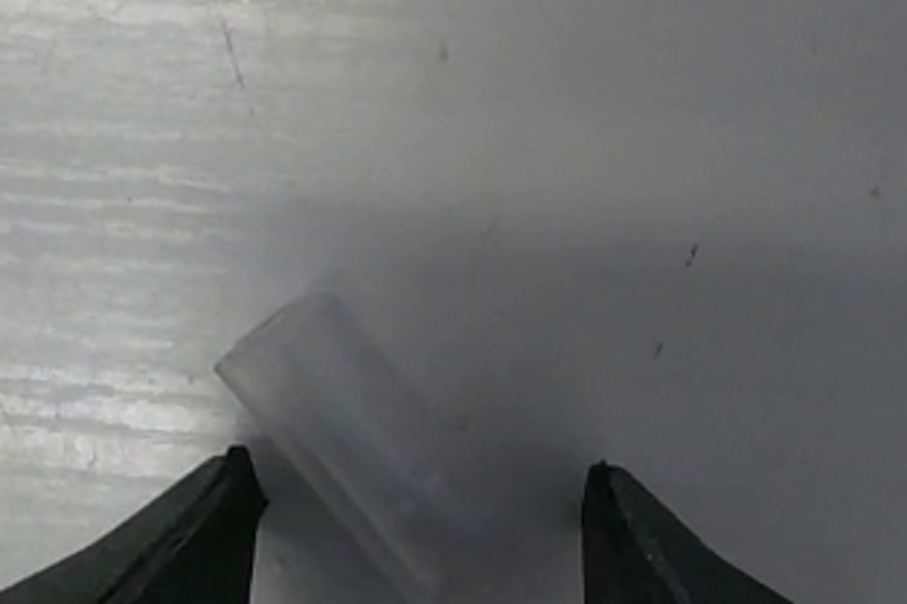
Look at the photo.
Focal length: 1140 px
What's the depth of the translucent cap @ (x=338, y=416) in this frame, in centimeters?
about 15.0 centimeters
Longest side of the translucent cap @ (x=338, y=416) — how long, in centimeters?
about 3.9 centimeters
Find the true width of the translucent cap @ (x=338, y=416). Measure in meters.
about 0.020 meters
